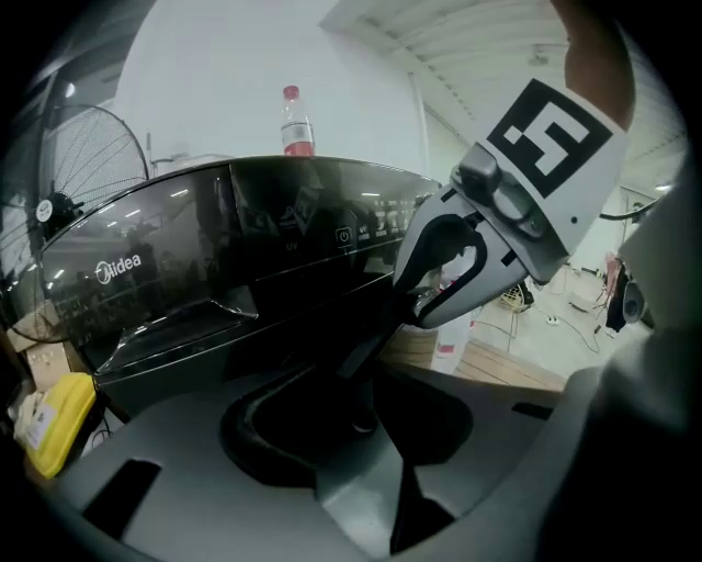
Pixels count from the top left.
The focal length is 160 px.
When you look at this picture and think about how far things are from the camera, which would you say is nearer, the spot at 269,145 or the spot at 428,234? The spot at 428,234
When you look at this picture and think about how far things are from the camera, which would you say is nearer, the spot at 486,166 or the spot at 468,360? The spot at 486,166
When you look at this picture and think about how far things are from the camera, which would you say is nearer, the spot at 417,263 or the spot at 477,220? The spot at 477,220
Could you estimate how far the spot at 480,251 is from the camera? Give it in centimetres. 9.1 cm
